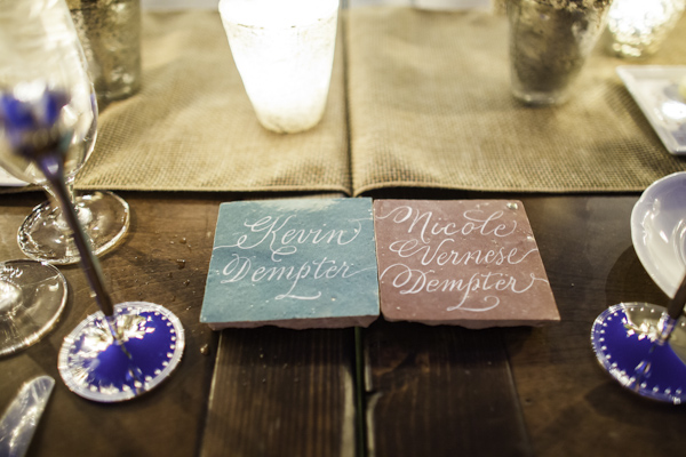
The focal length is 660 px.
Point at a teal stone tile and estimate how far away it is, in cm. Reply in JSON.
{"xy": [292, 264], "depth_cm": 39.4}
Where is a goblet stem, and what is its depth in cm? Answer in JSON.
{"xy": [73, 224], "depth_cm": 29.7}
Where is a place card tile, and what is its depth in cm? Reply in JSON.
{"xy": [461, 264], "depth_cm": 39.5}
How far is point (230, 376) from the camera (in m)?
0.359
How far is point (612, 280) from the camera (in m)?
0.406
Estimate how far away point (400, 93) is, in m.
0.576
